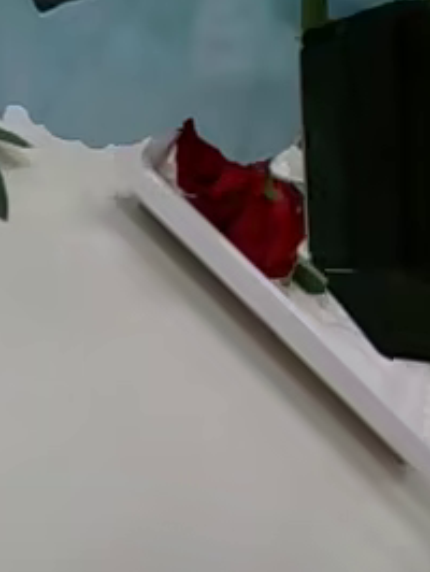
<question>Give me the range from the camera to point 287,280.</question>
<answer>28 inches</answer>
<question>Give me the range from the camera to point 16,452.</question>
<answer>15 inches</answer>
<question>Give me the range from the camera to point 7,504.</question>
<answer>14 inches</answer>
